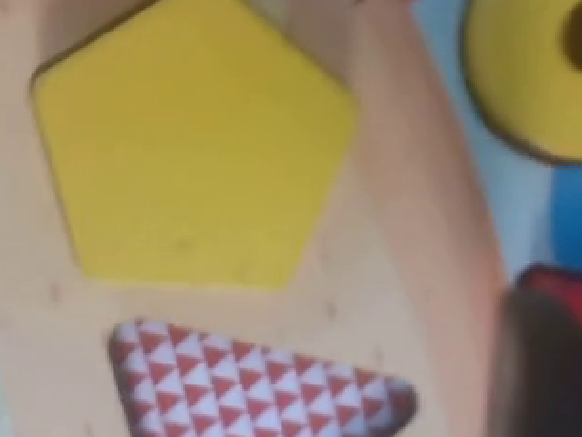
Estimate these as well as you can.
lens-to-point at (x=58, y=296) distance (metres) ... 0.14
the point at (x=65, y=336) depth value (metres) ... 0.14
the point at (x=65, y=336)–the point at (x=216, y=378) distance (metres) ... 0.02
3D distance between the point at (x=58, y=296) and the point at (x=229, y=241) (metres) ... 0.02
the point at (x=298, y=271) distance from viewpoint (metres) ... 0.14
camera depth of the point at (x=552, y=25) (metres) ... 0.14
